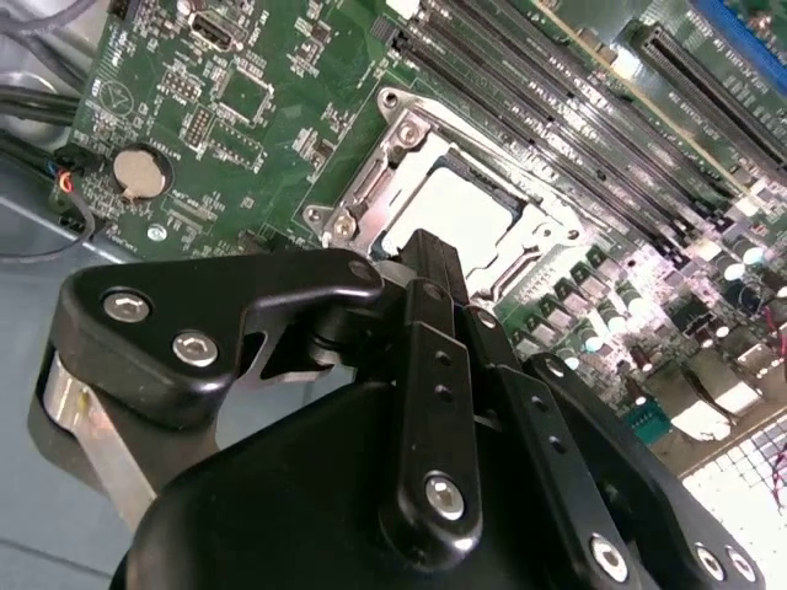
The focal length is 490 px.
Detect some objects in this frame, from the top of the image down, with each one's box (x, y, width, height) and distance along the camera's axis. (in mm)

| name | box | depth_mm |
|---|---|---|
| black memory slot | [450, 0, 266, 219] | 167 |
| green circuit board | [70, 0, 717, 413] | 184 |
| blue plastic slot | [690, 0, 97, 96] | 159 |
| black memory slot | [428, 25, 267, 221] | 168 |
| black memory slot | [635, 26, 152, 156] | 162 |
| black memory slot | [395, 39, 270, 213] | 169 |

